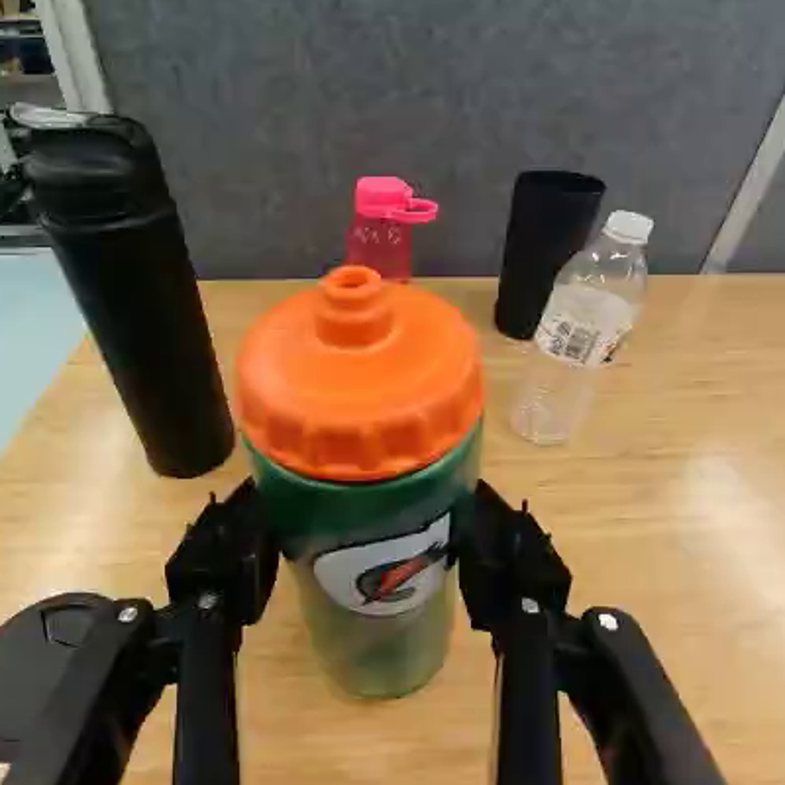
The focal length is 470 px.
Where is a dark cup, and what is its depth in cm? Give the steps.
Position in the image: (556, 207)
Edges: (516, 338), (564, 170)
Size in pixels = √((564 − 516)² + (338 − 170)²) = 175 px
Physical size ≈ 18.0 cm
Distance = focal length × physical size ÷ size in pixels = 470 × 18.0 ÷ 175 = 48.3 cm
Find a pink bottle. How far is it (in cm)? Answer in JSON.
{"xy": [385, 207], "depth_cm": 42.8}
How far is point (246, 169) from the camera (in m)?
0.579
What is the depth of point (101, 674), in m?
0.103
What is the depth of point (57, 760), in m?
0.085
